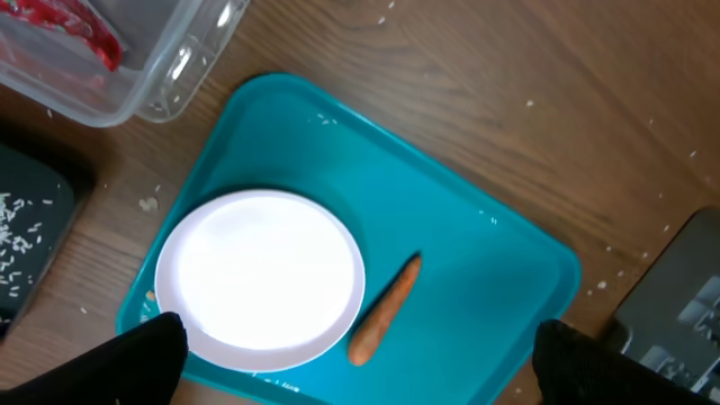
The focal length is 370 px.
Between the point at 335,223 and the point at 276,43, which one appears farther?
the point at 335,223

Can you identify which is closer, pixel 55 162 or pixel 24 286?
pixel 55 162

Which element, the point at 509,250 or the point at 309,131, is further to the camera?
the point at 509,250

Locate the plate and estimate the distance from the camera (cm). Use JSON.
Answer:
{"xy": [261, 279], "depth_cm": 34.6}

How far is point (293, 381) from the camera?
0.396 meters

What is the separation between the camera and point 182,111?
0.300 meters

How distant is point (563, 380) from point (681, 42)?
44.1 cm

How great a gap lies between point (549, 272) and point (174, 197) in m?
0.397

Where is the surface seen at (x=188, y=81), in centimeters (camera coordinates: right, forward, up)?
(-13.8, 29.0, 9.8)

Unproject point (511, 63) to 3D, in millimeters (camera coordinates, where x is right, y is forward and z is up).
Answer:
(139, 338, 131)

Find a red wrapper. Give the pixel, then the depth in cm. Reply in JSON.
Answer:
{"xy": [90, 34], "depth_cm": 24.0}

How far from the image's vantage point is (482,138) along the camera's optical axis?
0.354 m

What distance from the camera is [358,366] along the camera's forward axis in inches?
15.92

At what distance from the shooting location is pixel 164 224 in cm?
30.8

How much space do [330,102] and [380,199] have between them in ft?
0.335

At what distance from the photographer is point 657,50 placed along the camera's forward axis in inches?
14.19

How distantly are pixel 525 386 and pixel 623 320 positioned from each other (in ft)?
0.472

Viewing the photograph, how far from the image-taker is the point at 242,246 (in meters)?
0.333

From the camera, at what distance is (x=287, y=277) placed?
0.350 meters
